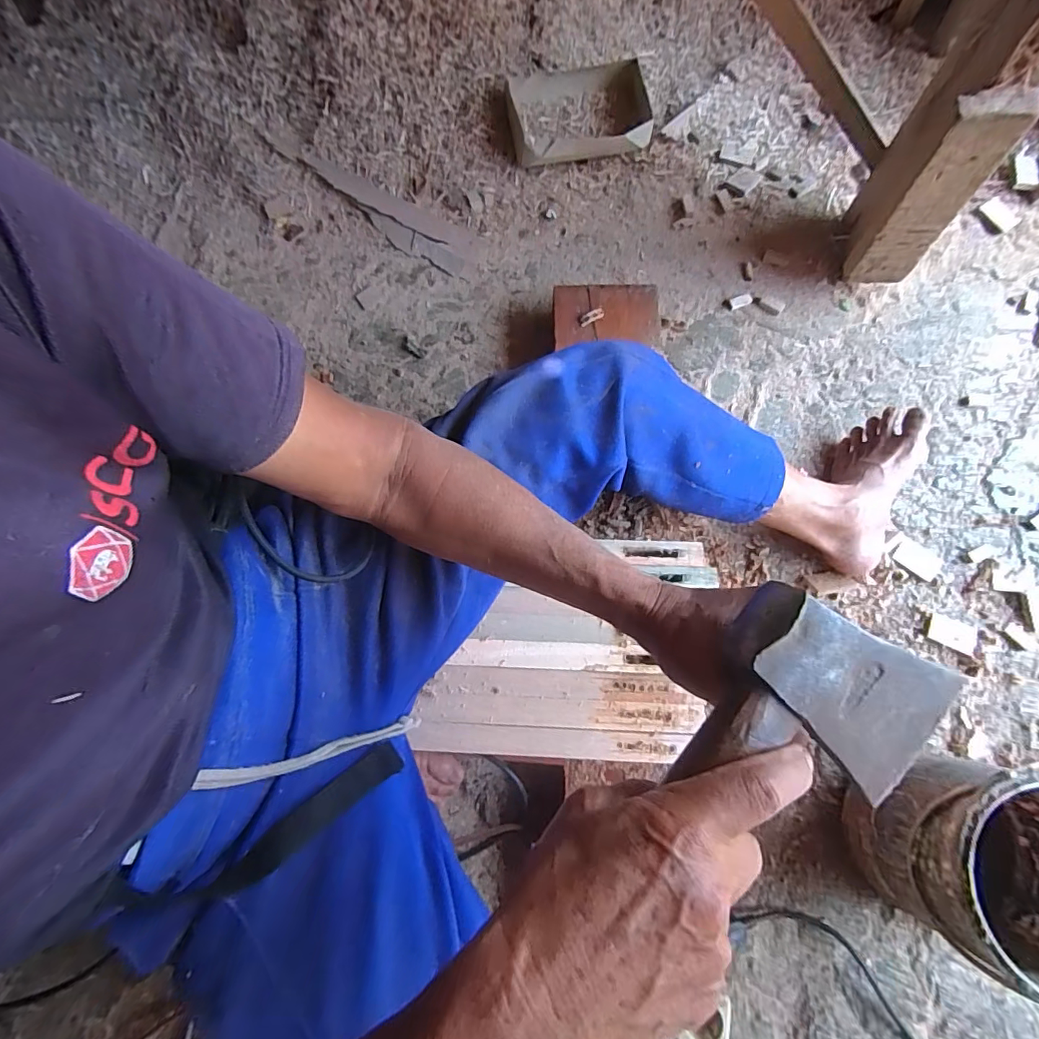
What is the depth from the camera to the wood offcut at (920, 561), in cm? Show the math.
Edge pixels: (897, 545), (939, 574)
Physical size across the view: about 6.9 cm
Size in the image = sqrt((939 - 897)^2 + (574 - 545)^2) = 51 px
Focal length: about 490 px
Distance = focal length * physical size / size in the image = 490 * 6.9 / 51 = 66.3 cm
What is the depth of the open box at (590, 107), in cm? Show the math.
Edge pixels: (509, 126), (650, 102)
Physical size across the view: about 23.8 cm
Size in the image = sqrt((650 - 509)^2 + (126 - 102)^2) = 143 px
Distance = focal length * physical size / size in the image = 490 * 23.8 / 143 = 81.6 cm
